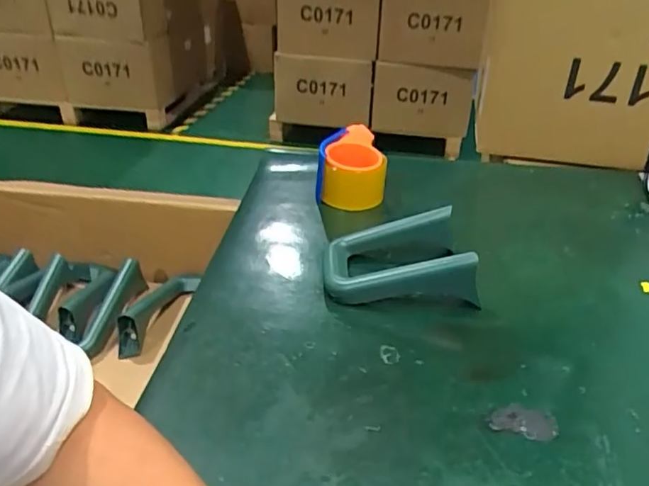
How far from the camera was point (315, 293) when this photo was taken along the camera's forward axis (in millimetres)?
582

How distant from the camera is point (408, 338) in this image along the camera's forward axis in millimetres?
516

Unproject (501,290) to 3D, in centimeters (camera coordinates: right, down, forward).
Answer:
(20.5, 5.4, 60.9)

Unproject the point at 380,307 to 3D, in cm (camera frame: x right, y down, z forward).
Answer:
(5.8, 6.6, 55.3)

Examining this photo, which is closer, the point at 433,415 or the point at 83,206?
the point at 433,415

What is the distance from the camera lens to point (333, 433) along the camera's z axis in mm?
424

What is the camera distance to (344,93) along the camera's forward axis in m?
2.57

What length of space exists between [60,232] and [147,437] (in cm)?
53.0

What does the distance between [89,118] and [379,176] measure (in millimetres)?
2336

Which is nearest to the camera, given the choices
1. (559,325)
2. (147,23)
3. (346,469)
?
(346,469)

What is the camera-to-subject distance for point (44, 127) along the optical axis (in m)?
2.57

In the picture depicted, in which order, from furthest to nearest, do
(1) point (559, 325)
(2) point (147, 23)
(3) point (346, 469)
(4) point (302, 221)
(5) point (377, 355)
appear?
(2) point (147, 23) > (4) point (302, 221) > (1) point (559, 325) > (5) point (377, 355) > (3) point (346, 469)

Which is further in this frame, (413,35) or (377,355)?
(413,35)

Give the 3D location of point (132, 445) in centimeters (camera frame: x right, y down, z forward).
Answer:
(-11.8, 12.5, 33.9)

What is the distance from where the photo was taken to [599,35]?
2.545 ft

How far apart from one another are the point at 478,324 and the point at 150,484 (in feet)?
1.16

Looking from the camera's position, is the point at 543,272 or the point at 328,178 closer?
the point at 543,272

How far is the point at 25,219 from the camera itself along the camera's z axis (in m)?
0.78

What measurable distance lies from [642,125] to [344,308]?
2.153 ft

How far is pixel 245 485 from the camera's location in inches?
15.07

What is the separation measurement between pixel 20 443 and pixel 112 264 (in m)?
0.54

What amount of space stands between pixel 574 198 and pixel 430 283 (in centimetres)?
36.7

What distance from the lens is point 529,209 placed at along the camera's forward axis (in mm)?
747
